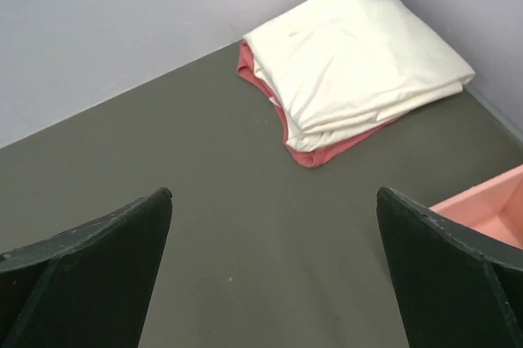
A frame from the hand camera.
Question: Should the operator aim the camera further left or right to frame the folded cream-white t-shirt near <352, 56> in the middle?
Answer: right

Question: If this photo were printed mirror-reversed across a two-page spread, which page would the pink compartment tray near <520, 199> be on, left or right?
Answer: left

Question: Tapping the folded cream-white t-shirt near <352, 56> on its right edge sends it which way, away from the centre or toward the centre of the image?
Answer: toward the centre

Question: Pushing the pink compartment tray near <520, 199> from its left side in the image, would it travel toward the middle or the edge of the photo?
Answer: the edge

